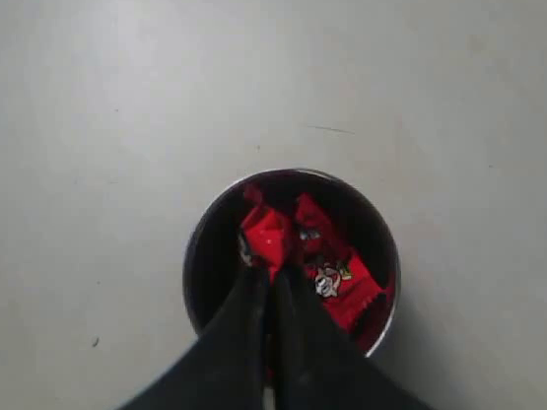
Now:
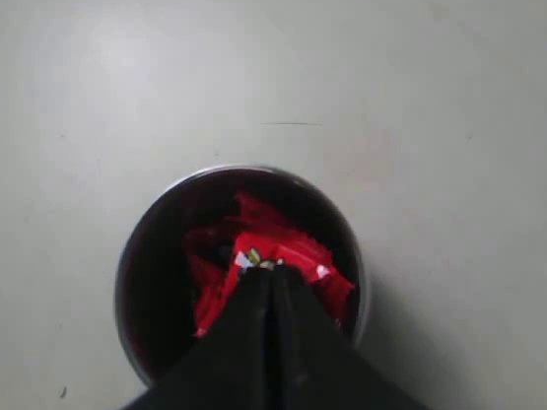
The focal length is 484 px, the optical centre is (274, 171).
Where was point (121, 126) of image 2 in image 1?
[173, 109]
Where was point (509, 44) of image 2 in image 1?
[536, 87]
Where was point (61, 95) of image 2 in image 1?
[119, 71]
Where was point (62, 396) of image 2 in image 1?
[94, 345]
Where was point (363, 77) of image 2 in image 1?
[400, 97]
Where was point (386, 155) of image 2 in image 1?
[413, 171]
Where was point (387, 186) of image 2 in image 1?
[410, 199]
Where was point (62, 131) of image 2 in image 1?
[117, 106]
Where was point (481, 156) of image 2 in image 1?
[497, 184]
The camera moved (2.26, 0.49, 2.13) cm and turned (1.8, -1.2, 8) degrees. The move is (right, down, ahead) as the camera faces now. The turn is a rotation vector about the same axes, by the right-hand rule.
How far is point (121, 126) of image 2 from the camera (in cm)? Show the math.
Match in image 1: (173, 109)
Lens distortion: small
Corrected for the turn = (173, 109) rotated by (-1.8, 1.2, -8) degrees = (177, 138)
Shift in x = 177 - 121 = 56 px
Pixels from centre = 177 - 274 = -97 px
Depth = (focal length · move right - pixels from centre · move ahead) / shift = (484 · 2.26 - (-97) · 2.13) / 56 = (1093.84 - (-206.61)) / 56 = 1300.45 / 56 = 23.2 cm
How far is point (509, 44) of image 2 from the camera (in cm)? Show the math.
Match in image 1: (536, 87)
Lens distortion: small
Corrected for the turn = (536, 87) rotated by (-1.8, 1.2, -8) degrees = (534, 65)
Shift in x = 534 - 509 = 25 px
Pixels from centre = 534 - 274 = 260 px
Depth = (focal length · move right - pixels from centre · move ahead) / shift = (484 · 2.26 - 260 · 2.13) / 25 = (1093.84 - 553.8) / 25 = 540.04 / 25 = 21.6 cm
